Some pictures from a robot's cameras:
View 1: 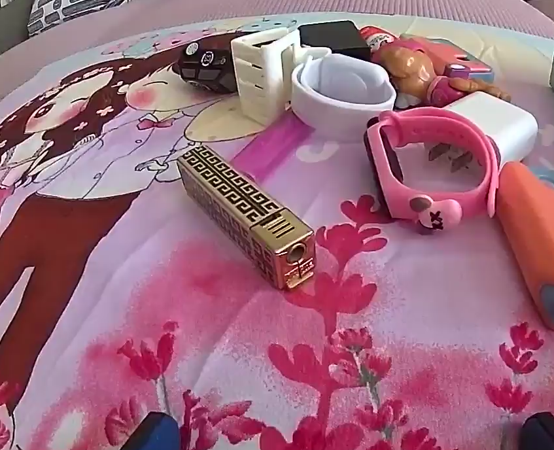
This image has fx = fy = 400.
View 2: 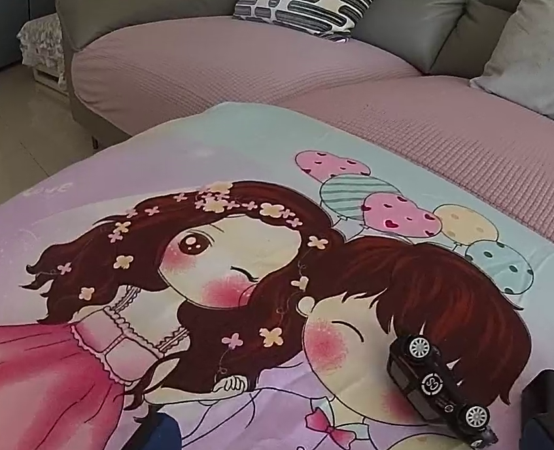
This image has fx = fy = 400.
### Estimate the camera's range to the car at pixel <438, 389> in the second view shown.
0.163 meters

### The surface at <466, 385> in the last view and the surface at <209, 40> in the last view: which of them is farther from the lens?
the surface at <209, 40> in the last view

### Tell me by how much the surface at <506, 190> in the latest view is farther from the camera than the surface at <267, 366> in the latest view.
0.189 meters

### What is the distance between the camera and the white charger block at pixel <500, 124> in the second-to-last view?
0.160 meters

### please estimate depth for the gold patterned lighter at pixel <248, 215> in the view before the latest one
0.138 meters

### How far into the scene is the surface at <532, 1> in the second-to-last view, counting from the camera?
0.733 meters

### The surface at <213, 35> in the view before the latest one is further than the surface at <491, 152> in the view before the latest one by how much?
0.228 meters

